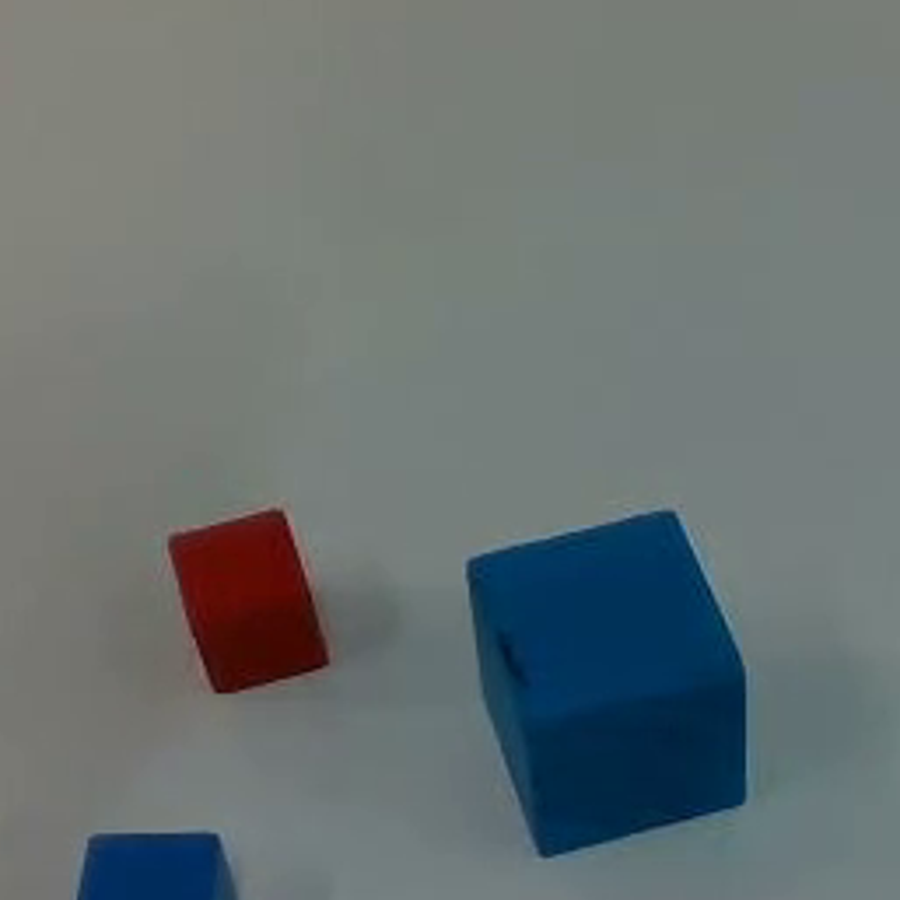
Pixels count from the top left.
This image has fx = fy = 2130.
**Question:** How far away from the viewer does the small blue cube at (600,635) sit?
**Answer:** around 44.8 cm

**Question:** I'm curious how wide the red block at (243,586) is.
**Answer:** around 2.8 cm

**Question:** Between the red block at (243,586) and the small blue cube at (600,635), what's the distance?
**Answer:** around 9.5 cm

